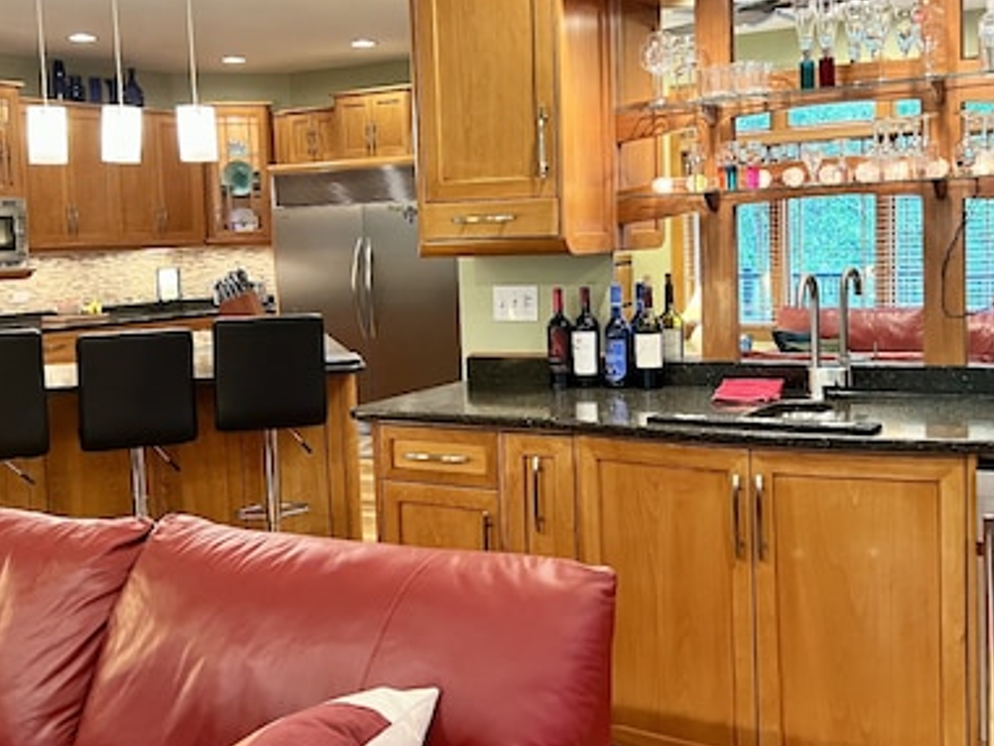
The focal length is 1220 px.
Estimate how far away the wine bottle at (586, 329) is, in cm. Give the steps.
Endpoints: (586, 286), (586, 385)
Real size ≈ 28.8 cm
Apparent size = 385 − 286 = 99 px
Depth = focal length × real size ÷ apparent size = 1220 × 28.8 ÷ 99 = 354.9 cm
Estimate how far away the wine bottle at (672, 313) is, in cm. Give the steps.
Endpoints: (667, 272), (677, 362)
Real size ≈ 26.7 cm
Apparent size = √((677 − 667)² + (362 − 272)²) = 91 px
Depth = focal length × real size ÷ apparent size = 1220 × 26.7 ÷ 91 = 358.0 cm
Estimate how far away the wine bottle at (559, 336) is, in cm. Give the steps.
Endpoints: (557, 286), (560, 387)
Real size ≈ 30.3 cm
Apparent size = √((560 − 557)² + (387 − 286)²) = 101 px
Depth = focal length × real size ÷ apparent size = 1220 × 30.3 ÷ 101 = 366.0 cm
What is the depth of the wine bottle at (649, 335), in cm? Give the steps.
Endpoints: (647, 286), (647, 388)
Real size ≈ 29.3 cm
Apparent size = 388 − 286 = 102 px
Depth = focal length × real size ÷ apparent size = 1220 × 29.3 ÷ 102 = 350.5 cm
